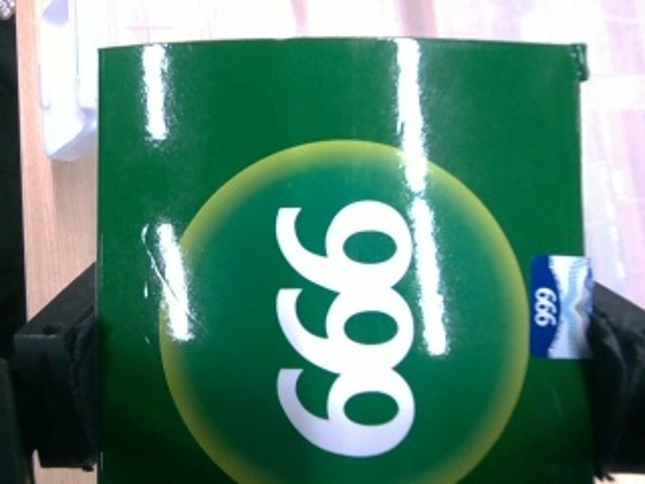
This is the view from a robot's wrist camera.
Question: Can you measure the green box located at 341,263 to point 506,128? Answer in a sentence.
Answer: The real-world distance between the green box located at 341,263 and point 506,128 is approximately 1.3 inches.

Question: Can you measure point 623,85 to point 303,464? Answer in a sentence.
Answer: The real-world distance between point 623,85 and point 303,464 is approximately 14.6 inches.

Question: Can you measure point 170,196 to point 29,172? Answer in a sentence.
Answer: The real-world distance between point 170,196 and point 29,172 is approximately 8.4 inches.

Question: Can you measure point 333,275 to point 476,113? Answer in a sentence.
Answer: The real-world distance between point 333,275 and point 476,113 is approximately 1.3 inches.

